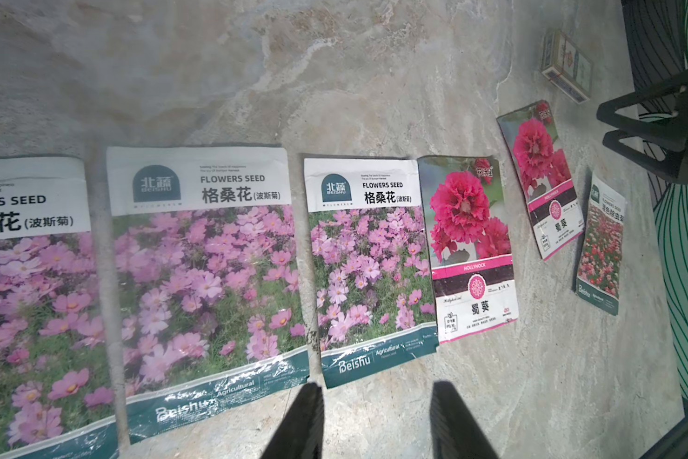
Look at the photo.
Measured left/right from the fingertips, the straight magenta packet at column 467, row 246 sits 9.5 centimetres right.
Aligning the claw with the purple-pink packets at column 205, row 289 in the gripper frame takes 11.8 centimetres left and 5.3 centimetres down.
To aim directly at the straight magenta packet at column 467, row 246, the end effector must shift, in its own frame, down.
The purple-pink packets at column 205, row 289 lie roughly 16.8 centimetres from the fingertips.
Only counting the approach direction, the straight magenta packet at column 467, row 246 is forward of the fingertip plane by 21.5 centimetres.
